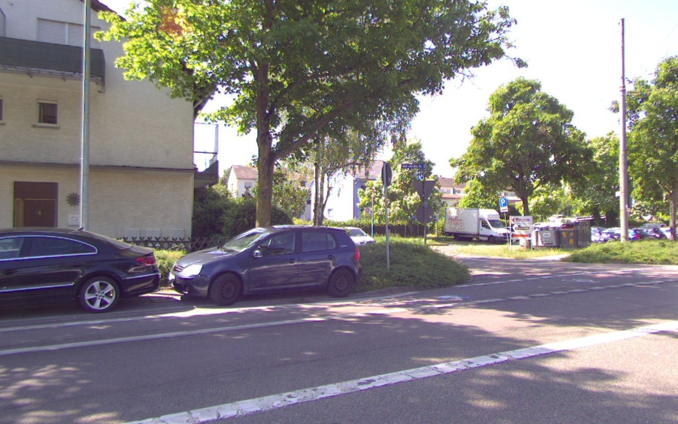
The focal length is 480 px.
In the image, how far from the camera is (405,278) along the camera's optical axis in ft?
39.2

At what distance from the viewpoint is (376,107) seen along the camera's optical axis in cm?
1364

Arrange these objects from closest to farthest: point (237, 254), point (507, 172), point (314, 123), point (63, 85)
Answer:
point (237, 254)
point (314, 123)
point (63, 85)
point (507, 172)

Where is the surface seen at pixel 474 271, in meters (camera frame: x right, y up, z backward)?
(4.39, -1.84, -15.77)

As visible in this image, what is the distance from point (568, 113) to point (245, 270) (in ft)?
86.5

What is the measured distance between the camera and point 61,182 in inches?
653

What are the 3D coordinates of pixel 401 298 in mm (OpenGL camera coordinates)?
(1231, -1646, -9650)

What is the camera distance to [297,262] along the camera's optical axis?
389 inches

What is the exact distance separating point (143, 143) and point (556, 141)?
2196 cm

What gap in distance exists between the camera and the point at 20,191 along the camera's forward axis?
52.8ft

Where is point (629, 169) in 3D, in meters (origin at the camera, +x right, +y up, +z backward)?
(13.92, 1.97, -23.43)

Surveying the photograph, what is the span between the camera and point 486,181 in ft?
101

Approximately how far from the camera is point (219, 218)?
1830cm

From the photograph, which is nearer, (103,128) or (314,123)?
(314,123)

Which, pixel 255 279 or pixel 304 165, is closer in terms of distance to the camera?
pixel 255 279

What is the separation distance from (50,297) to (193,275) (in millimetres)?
2342

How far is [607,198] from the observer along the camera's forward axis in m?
59.8

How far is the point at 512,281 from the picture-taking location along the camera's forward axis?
1257 cm

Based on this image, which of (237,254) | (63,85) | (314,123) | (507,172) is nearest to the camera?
(237,254)

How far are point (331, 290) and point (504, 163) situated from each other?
2052 cm

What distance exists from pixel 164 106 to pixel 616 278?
15.7 metres

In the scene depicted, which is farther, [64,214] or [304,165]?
[304,165]

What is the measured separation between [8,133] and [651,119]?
86.6 ft
